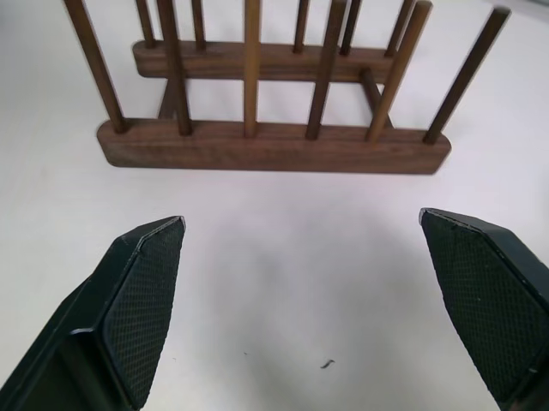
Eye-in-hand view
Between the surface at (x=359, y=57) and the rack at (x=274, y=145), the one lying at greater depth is the surface at (x=359, y=57).
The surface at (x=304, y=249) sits 18cm from the camera.
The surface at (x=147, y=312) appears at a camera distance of 7cm.
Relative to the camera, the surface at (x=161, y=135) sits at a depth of 20cm.
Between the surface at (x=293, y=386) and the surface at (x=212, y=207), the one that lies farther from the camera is the surface at (x=212, y=207).
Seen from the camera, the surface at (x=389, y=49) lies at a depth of 26cm.
